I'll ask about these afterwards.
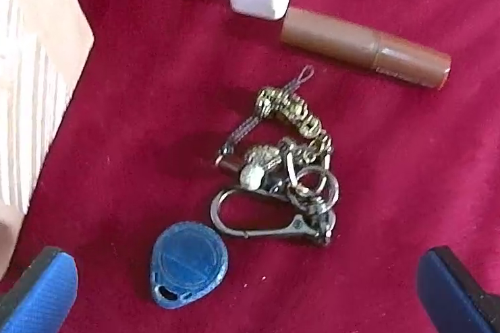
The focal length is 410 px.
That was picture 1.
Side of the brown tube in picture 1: right.
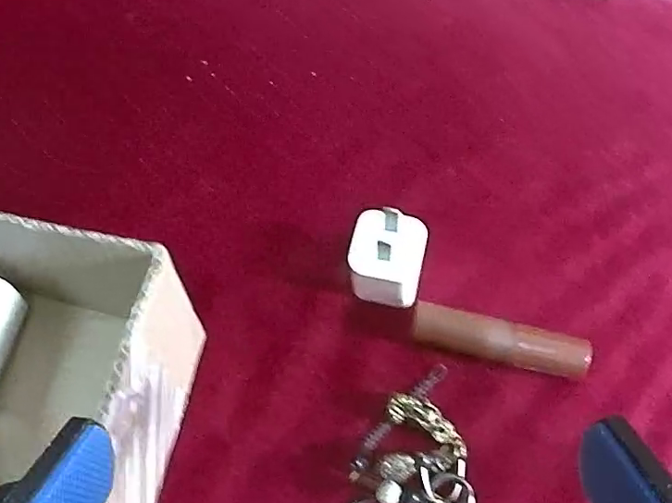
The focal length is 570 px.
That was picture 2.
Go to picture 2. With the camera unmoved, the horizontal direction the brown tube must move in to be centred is left.
